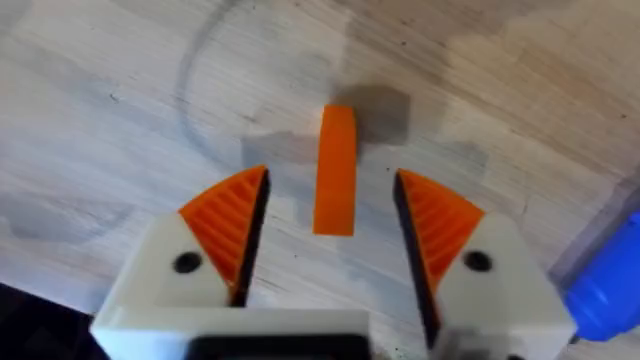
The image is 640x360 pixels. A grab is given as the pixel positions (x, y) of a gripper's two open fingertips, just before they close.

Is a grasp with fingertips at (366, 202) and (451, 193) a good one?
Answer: No

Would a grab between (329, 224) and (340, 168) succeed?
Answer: No

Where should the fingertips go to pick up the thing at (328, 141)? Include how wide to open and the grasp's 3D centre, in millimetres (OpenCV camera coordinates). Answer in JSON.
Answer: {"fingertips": [[296, 168], [374, 172]], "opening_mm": 40, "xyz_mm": [6, -2, 189]}

